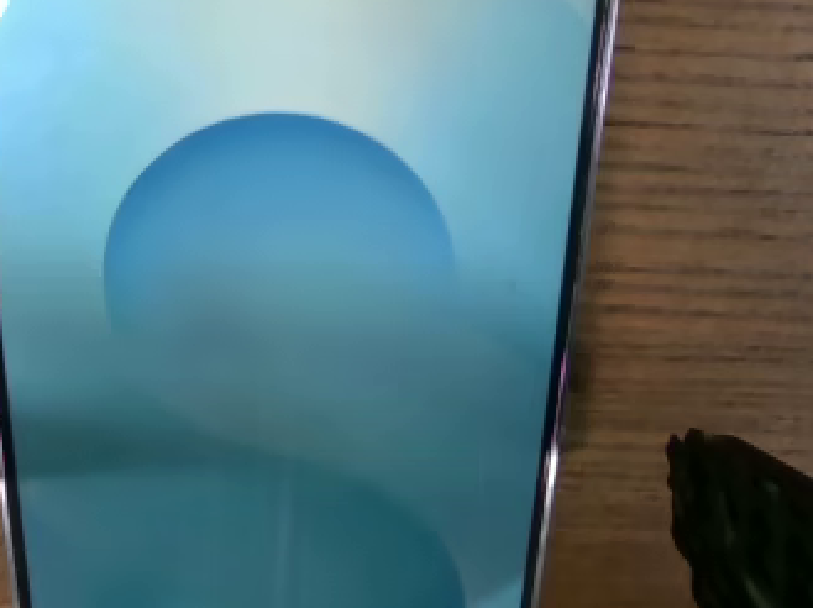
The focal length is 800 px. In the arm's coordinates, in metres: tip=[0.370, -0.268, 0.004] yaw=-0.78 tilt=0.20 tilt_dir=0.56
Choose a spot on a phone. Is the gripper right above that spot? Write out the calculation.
Phone: pixel (282, 48)
Spot straight below the gripper: (311, 447)
Gap right in the picture ≈ -0.003 m
Gap up in the picture ≈ 0.049 m
Picture right, in the arm's axes = (cos(yaw), sin(yaw)) = (cos(-0.78), sin(-0.78)) = (0.711, -0.703)
Picture up, in the arm's axes = (-sin(yaw), cos(yaw)) = (0.703, 0.711)
Move = gap right × picture right + gap up × picture up = -0.003 × (0.711, -0.703) + 0.049 × (0.703, 0.711) = (0.032, 0.037) m
New position = tip + move = (0.370, -0.268) + (0.032, 0.037) = (0.402, -0.231) m
Length of the move = √(0.032² + 0.037²) = 0.049 m
Lined up (within 0.02 m)? 0.049 ≥ 0.02, so no
